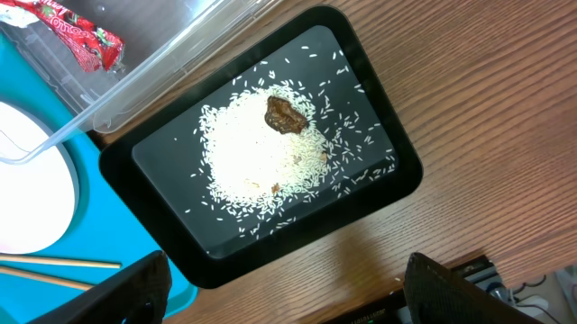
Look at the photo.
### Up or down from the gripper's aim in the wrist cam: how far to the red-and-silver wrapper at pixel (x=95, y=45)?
up by 5.9 cm

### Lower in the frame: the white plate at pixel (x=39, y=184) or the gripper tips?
the gripper tips

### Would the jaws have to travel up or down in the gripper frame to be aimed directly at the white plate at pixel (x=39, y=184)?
down

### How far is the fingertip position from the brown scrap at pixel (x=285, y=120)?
approx. 20.0 cm

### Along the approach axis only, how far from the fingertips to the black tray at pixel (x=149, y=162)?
approx. 22.0 cm

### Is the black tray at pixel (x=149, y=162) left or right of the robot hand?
left

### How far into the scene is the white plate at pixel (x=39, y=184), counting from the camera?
approx. 33.5 cm

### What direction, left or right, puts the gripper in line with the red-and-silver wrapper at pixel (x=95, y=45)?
left

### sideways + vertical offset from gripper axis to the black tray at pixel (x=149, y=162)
left by 15.3 cm; down by 6.4 cm

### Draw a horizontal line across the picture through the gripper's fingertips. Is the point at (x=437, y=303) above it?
no

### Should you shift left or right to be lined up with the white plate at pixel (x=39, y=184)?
left

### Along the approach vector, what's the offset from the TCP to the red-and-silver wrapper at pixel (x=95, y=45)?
approx. 18.6 cm

